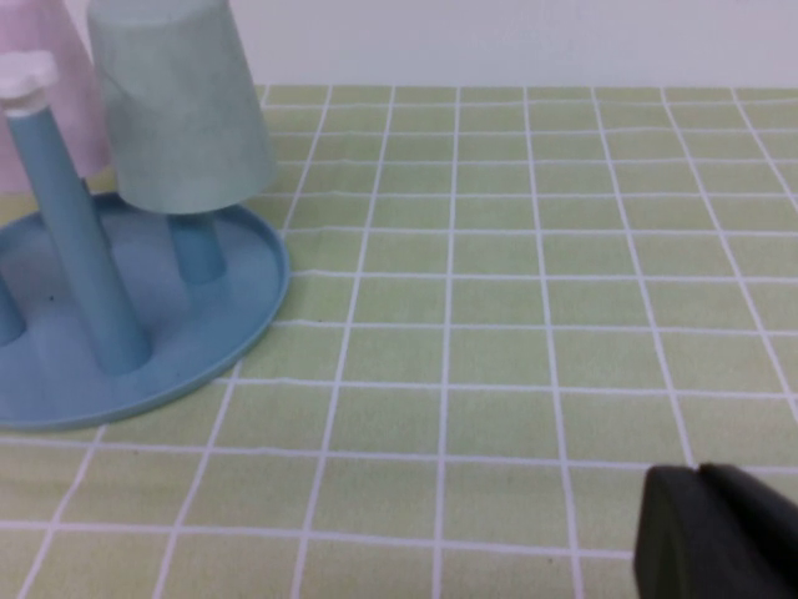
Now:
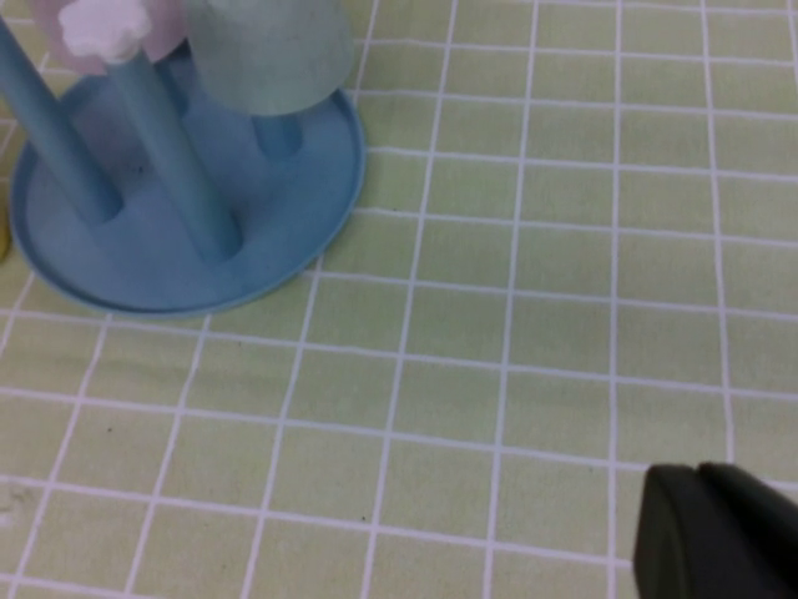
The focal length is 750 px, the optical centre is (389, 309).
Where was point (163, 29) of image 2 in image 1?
[86, 149]
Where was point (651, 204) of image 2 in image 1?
[583, 305]
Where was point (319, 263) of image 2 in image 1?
[236, 371]
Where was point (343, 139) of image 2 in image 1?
[268, 264]
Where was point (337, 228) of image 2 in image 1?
[255, 333]
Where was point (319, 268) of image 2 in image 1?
[235, 376]
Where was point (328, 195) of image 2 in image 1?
[249, 310]
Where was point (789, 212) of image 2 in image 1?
[724, 306]
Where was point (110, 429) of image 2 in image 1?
out of view
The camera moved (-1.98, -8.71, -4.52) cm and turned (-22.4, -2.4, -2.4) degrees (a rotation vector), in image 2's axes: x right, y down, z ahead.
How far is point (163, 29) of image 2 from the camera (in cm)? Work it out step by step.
In image 1: (86, 149)
Lens distortion: small
Corrected for the turn = (86, 149) rotated by (22.4, 2.4, 2.4) degrees = (84, -214)
Disparity in y = -214 - 29 = -243 px
Pixels from centre = -214 - 309 = -523 px
Depth = (focal length × move down - pixels from centre × move ahead) / disparity = (750 × (-8.71) - (-523) × (-4.52)) / (-243) = (-6532.5 - 2363.96) / (-243) = -8896.46 / (-243) = 36.6 cm
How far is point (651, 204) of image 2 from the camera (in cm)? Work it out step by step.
In image 1: (583, 305)
Lens distortion: small
Corrected for the turn = (583, 305) rotated by (22.4, 2.4, 2.4) degrees = (641, 3)
Disparity in y = 3 - 204 = -201 px
Pixels from centre = 3 - 309 = -306 px
Depth = (focal length × move down - pixels from centre × move ahead) / disparity = (750 × (-8.71) - (-306) × (-4.52)) / (-201) = (-6532.5 - 1383.12) / (-201) = -7915.62 / (-201) = 39.4 cm
